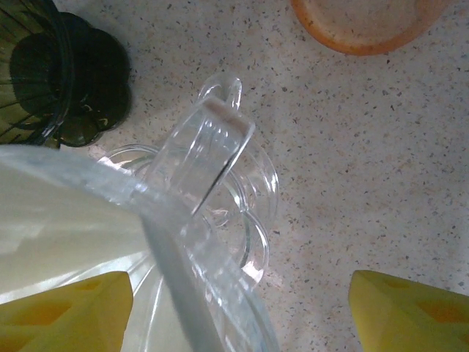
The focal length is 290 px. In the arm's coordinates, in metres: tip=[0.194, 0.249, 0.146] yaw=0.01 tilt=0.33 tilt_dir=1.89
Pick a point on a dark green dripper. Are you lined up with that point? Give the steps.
Dark green dripper: pixel (44, 72)
Going straight down, the gripper lands at: (256, 197)
Offset right in the picture: about -0.159 m
Offset up in the picture: about 0.097 m
Picture right, in the arm's axes = (cos(yaw), sin(yaw)) = (cos(0.01), sin(0.01)) = (1.000, 0.010)
Picture up, in the arm's axes = (-sin(yaw), cos(yaw)) = (-0.010, 1.000)
Move = offset right * picture right + offset up * picture up = -0.159 * (1.000, 0.010) + 0.097 * (-0.010, 1.000) = (-0.160, 0.095) m
Goal = tip + move = (0.194, 0.249) + (-0.160, 0.095) = (0.034, 0.344) m
Length of the move = sqrt((-0.160)^2 + 0.095^2) = 0.186 m
Lined up (within 0.02 m)? 0.186 >= 0.02, so no
